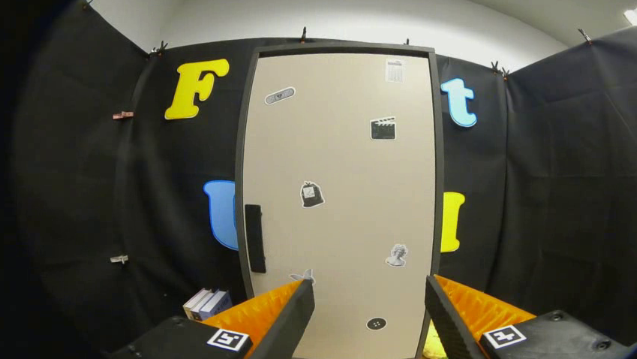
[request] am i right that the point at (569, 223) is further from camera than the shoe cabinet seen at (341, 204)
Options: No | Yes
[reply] Yes
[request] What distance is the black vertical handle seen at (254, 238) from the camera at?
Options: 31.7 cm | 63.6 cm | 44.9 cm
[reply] 44.9 cm
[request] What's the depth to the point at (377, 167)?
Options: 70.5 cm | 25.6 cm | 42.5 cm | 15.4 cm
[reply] 42.5 cm
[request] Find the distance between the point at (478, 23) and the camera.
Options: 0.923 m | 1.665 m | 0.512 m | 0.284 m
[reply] 0.923 m
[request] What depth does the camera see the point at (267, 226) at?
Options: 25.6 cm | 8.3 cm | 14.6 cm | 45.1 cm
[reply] 45.1 cm
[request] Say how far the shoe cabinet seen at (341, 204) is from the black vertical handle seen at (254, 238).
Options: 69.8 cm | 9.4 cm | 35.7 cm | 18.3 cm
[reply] 18.3 cm
